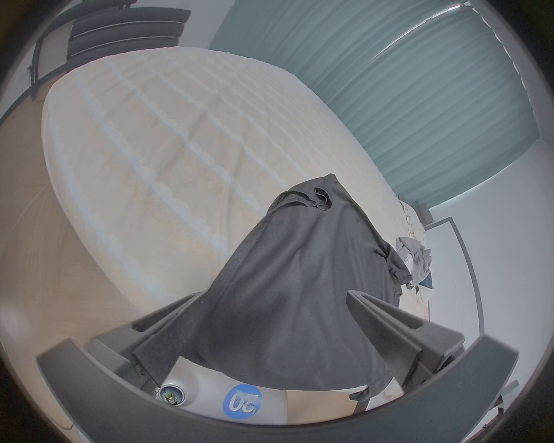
> i need the depth for the spot at pixel column 381, row 147
A. 122.6 cm
B. 51.1 cm
C. 190.0 cm
D. 79.1 cm
A
> i need the depth for the spot at pixel column 292, row 207
A. 23.8 cm
B. 13.3 cm
A
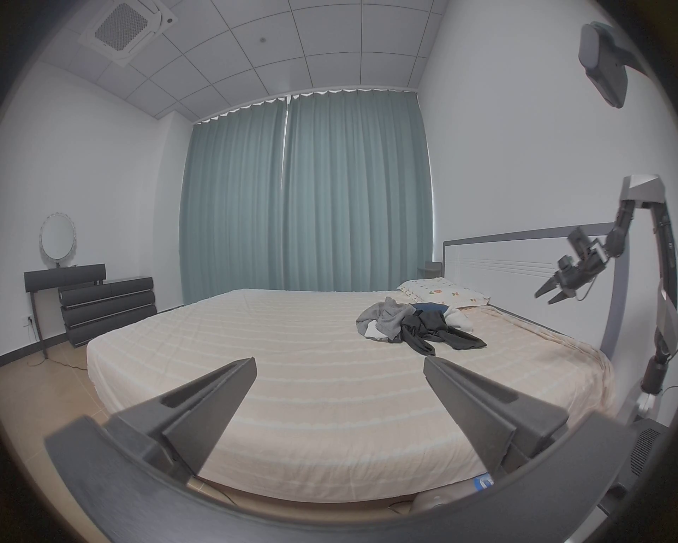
> i need the depth for the spot at pixel column 278, row 163
A. 333.2 cm
B. 110.6 cm
C. 191.9 cm
C
> i need the depth for the spot at pixel column 333, row 422
A. 64.2 cm
B. 30.6 cm
B
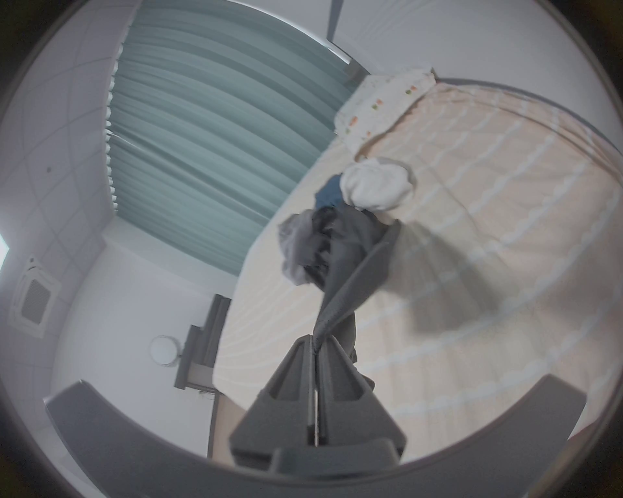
> i need the depth for the spot at pixel column 299, row 334
A. 63.4 cm
B. 29.5 cm
C. 43.3 cm
D. 92.9 cm
C
> i need the depth for the spot at pixel column 262, row 136
A. 128.7 cm
B. 80.4 cm
A
